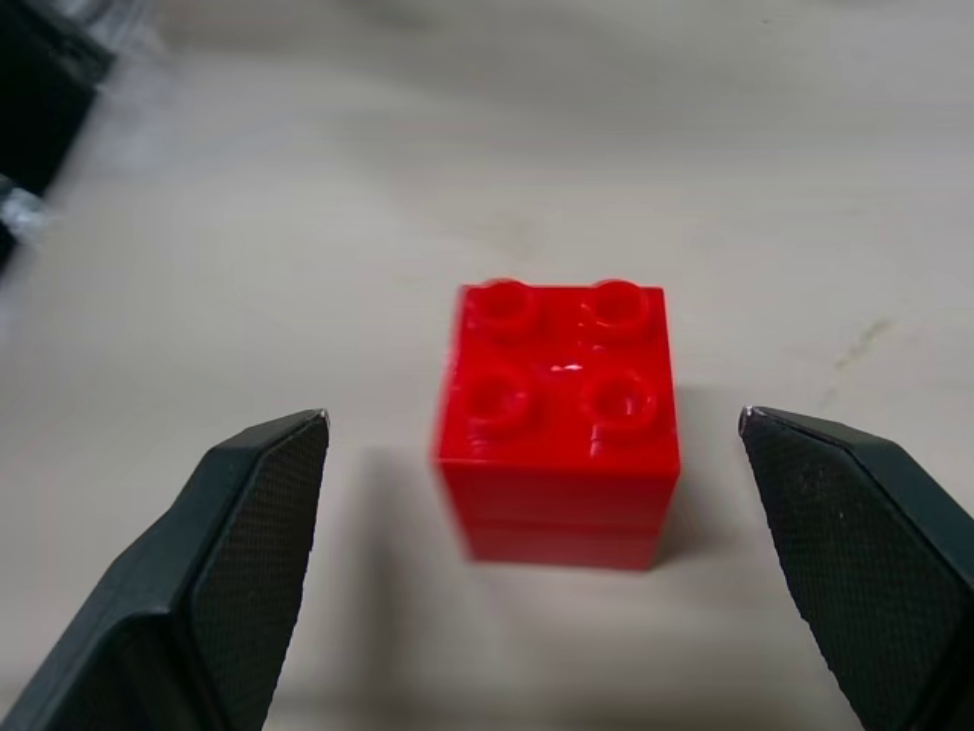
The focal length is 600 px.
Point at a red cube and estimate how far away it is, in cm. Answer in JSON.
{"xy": [556, 457], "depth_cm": 8.1}
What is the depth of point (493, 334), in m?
0.092
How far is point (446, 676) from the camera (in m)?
0.094
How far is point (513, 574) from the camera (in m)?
0.104
